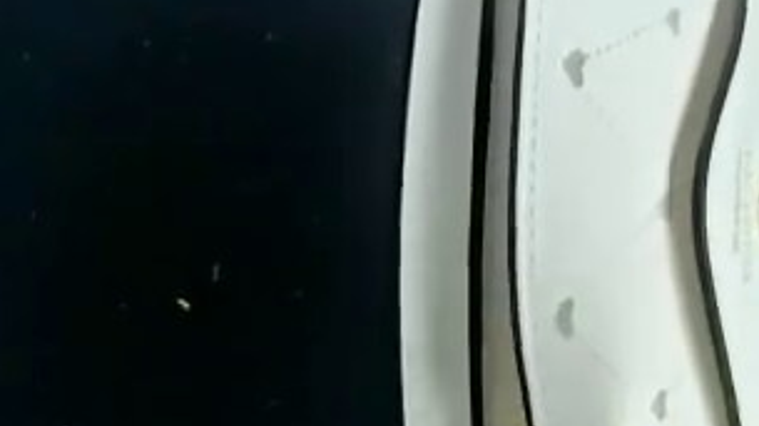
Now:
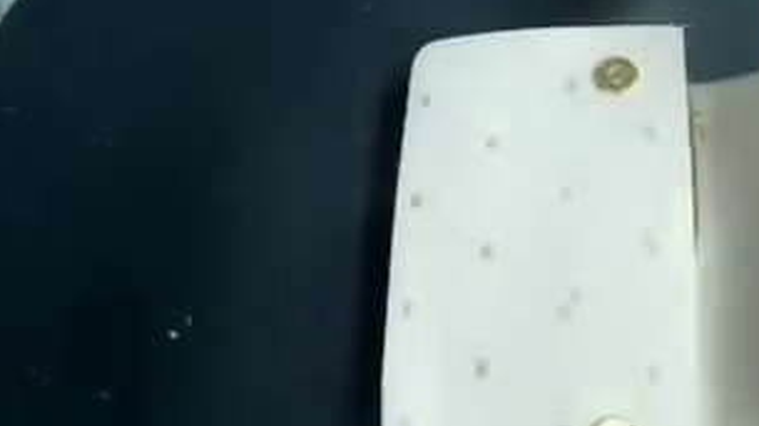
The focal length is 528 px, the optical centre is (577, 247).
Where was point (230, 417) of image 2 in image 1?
out of view
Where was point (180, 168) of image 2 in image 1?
out of view
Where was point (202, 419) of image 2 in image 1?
out of view
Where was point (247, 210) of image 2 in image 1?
[329, 62]
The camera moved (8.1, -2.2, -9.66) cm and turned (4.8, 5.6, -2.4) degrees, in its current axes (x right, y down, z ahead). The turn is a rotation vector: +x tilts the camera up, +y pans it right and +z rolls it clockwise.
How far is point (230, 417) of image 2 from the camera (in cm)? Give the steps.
In image 1: out of view, so can't triangulate
Estimated depth ~ 19.2 cm
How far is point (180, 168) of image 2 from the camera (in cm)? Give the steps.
In image 1: out of view, so can't triangulate
Estimated depth ~ 18.5 cm
